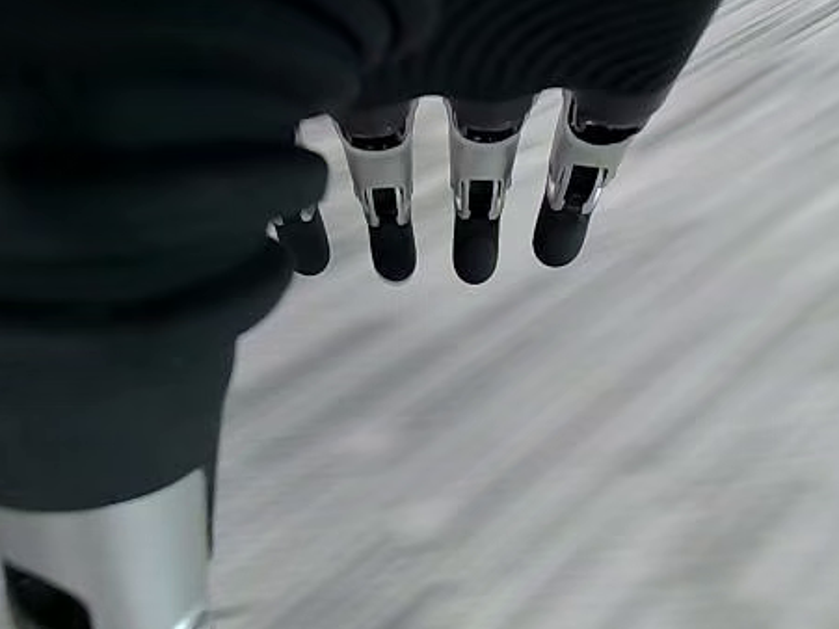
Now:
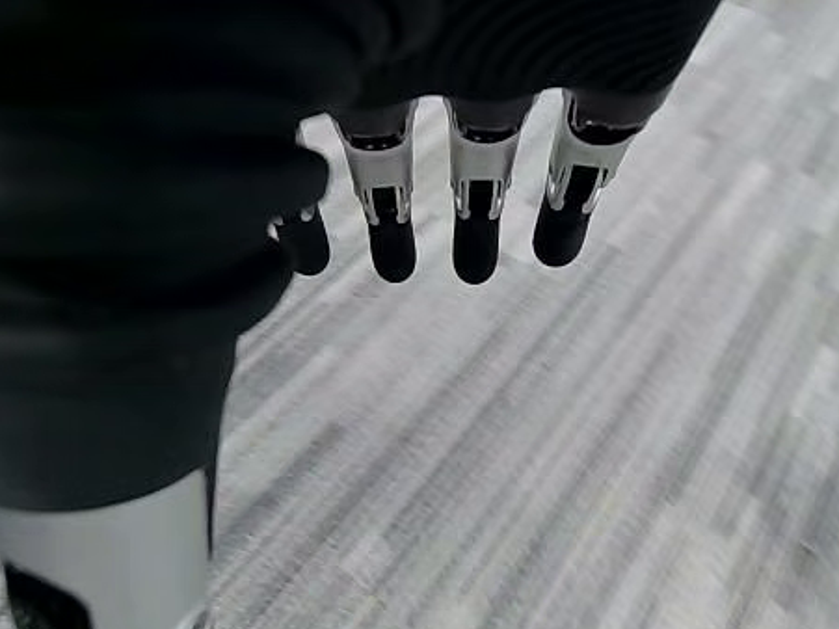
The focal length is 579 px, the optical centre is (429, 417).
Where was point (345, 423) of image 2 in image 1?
[392, 324]
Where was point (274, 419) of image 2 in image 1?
[330, 302]
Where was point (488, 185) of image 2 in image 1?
on the gripper
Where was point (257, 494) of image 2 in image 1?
[301, 364]
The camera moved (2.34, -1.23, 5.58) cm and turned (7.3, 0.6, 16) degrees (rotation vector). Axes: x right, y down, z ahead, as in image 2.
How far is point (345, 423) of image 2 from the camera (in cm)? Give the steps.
Match in image 1: (392, 324)
Lens distortion: small
Corrected for the turn = (392, 324) rotated by (-7.3, -0.6, -16) degrees = (373, 412)
Parallax in x = 373 - 345 = 28 px
Pixels from centre = 373 - 429 = -56 px
Depth = (focal length * move right - pixels from centre * move ahead) / parallax = (579 * 2.34 - (-56) * 5.58) / 28 = (1354.86 - (-312.48)) / 28 = 1667.34 / 28 = 59.5 cm
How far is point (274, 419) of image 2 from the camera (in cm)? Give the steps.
Match in image 1: (330, 302)
Lens distortion: small
Corrected for the turn = (330, 302) rotated by (-7.3, -0.6, -16) degrees = (308, 408)
Parallax in x = 308 - 274 = 34 px
Pixels from centre = 308 - 429 = -121 px
Depth = (focal length * move right - pixels from centre * move ahead) / parallax = (579 * 2.34 - (-121) * 5.58) / 34 = (1354.86 - (-675.18)) / 34 = 2030.04 / 34 = 59.7 cm
